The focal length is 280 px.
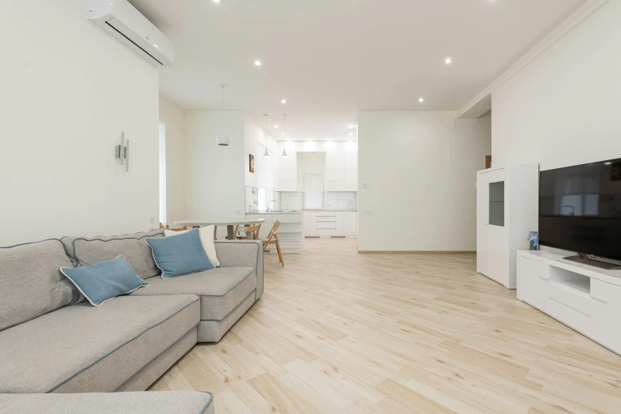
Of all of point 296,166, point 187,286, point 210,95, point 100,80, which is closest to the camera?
point 187,286

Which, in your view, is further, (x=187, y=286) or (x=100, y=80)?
(x=100, y=80)

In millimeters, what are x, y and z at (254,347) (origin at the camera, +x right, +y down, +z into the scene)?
(-419, 1055, 2082)

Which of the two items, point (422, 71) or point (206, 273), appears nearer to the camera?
point (206, 273)

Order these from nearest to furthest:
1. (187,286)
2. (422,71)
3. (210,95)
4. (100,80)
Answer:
1. (187,286)
2. (100,80)
3. (422,71)
4. (210,95)

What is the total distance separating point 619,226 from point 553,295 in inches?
31.6

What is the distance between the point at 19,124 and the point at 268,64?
9.60 feet

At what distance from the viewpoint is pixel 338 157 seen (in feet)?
29.1

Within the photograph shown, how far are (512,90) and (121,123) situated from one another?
16.5 feet

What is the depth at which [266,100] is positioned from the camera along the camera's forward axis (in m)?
5.37

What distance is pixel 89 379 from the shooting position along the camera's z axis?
1158mm

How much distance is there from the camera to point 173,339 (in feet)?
5.66

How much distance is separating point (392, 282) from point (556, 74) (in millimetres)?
3123

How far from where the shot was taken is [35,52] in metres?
2.02

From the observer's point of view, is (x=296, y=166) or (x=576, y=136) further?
(x=296, y=166)

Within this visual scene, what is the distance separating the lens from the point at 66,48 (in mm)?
2244

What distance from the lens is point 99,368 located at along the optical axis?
1.21 metres

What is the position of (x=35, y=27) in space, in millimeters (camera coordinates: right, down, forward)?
(-1999, -1307, 2021)

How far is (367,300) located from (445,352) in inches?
46.3

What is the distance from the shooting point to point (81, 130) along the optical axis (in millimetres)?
2367

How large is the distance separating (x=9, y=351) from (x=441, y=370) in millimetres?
2247

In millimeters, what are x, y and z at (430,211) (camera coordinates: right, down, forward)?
(2596, 94, 6004)

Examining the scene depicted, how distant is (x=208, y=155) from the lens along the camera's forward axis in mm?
5891
